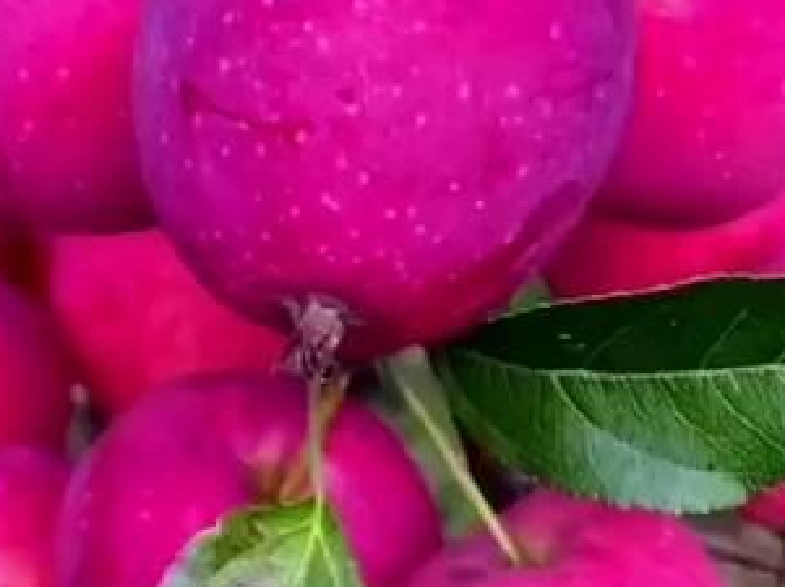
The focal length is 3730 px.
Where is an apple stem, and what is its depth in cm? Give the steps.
Pixel: (449, 457)
Endpoints: (389, 361), (520, 562)
Size in the image = √((520 - 389)² + (562 - 361)²) = 240 px
Real size ≈ 2.5 cm
Depth = focal length × real size / size in the image = 3730 × 2.5 / 240 = 38.9 cm
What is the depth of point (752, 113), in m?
0.365
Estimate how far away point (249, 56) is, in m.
0.319
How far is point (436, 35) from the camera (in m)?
0.320
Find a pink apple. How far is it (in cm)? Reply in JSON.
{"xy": [382, 76], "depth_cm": 31.9}
